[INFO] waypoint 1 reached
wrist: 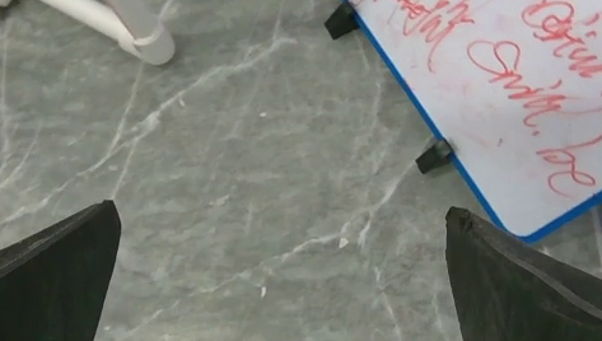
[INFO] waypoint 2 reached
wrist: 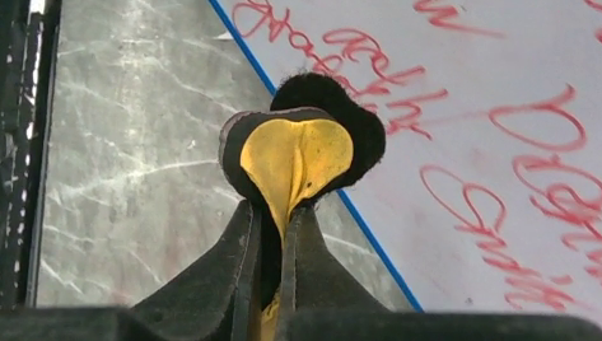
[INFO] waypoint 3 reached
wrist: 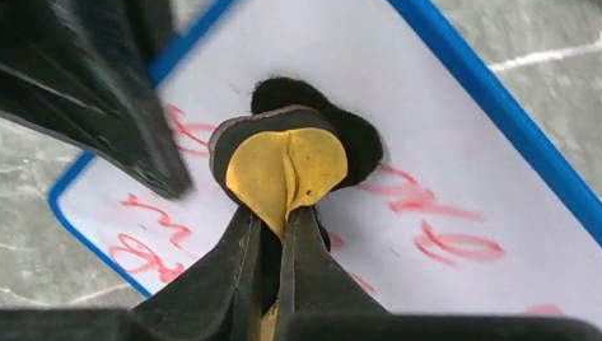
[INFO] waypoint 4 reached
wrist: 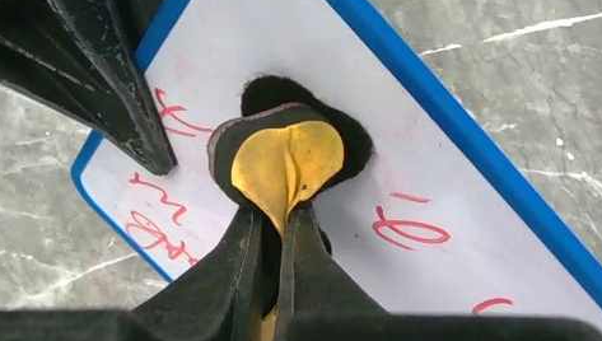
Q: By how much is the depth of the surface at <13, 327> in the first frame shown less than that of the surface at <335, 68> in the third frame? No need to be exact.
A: 4 centimeters
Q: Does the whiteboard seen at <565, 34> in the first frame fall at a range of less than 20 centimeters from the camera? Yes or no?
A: no
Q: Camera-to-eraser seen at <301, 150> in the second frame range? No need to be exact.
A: 13 centimeters
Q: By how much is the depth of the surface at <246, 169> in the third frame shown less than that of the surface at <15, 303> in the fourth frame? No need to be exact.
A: 20 centimeters
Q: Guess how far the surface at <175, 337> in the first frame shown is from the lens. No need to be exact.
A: 44 centimeters
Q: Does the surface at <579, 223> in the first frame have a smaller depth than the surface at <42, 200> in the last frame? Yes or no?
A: no
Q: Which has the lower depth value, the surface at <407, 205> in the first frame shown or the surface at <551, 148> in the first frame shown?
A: the surface at <551, 148> in the first frame shown
